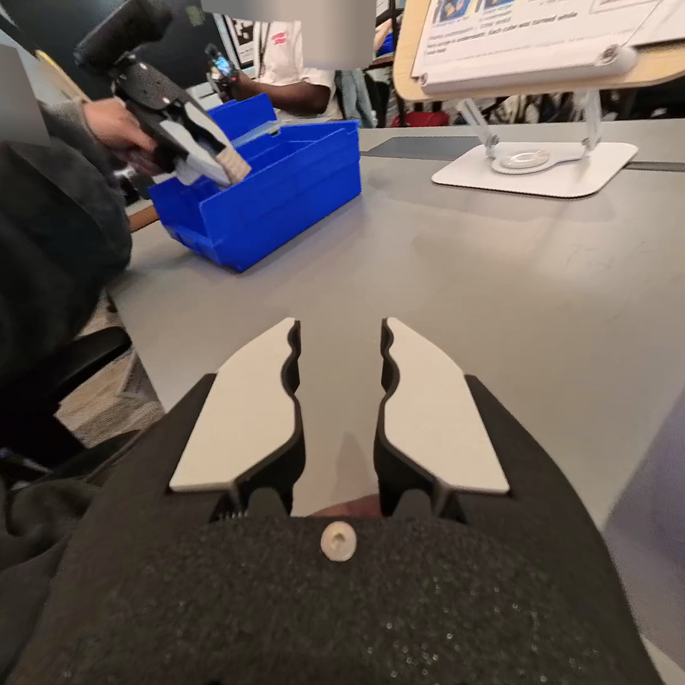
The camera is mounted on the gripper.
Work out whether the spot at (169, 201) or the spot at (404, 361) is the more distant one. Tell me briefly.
The spot at (169, 201).

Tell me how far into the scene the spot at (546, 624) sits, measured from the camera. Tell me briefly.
41 millimetres, roughly.

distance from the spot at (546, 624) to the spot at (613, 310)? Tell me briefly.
Roughly 271 millimetres.

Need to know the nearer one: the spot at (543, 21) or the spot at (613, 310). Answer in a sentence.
The closer one is the spot at (613, 310).

